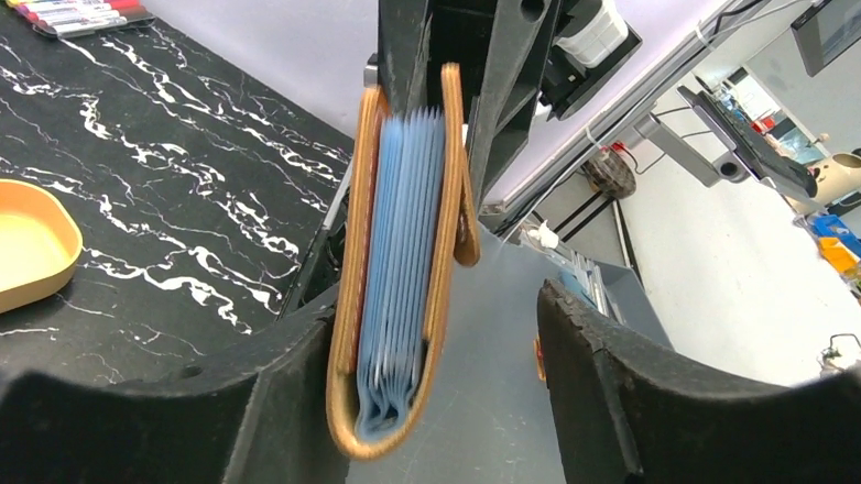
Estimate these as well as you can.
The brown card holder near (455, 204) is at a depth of 10 centimeters.
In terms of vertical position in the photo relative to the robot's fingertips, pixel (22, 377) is further down.
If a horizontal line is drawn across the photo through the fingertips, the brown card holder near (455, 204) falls above it.
